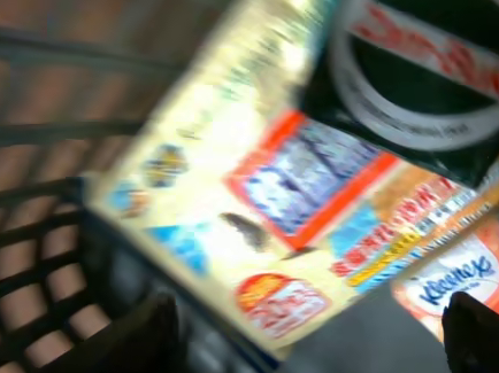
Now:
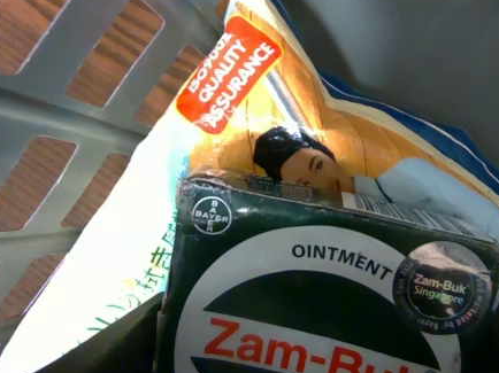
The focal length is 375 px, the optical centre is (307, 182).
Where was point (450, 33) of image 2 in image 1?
out of view
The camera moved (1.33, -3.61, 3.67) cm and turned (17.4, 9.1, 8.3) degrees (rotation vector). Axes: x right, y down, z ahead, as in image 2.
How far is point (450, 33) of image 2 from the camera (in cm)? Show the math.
In image 1: out of view, so can't triangulate
Estimated depth ≈ 12.3 cm
